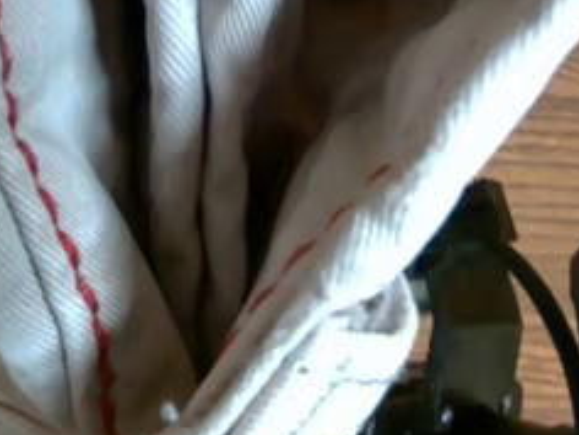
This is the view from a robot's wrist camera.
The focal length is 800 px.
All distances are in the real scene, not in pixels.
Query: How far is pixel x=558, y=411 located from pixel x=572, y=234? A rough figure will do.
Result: In the real scene, pixel x=558, y=411 and pixel x=572, y=234 are separated by 10 cm, point to point.
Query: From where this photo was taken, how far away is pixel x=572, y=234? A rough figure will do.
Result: The picture puts pixel x=572, y=234 at a depth of 45 cm.
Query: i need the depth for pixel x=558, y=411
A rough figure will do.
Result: Judging by eye, pixel x=558, y=411 is 46 cm from the camera.
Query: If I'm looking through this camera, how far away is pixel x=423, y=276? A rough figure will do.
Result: Along the camera's viewing axis, pixel x=423, y=276 is 26 cm out.
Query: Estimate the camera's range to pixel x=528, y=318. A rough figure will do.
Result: Relative to the camera, pixel x=528, y=318 sits at a depth of 44 cm.
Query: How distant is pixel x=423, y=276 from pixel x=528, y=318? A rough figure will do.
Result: Straight-line distance, pixel x=528, y=318 to pixel x=423, y=276: 20 cm.
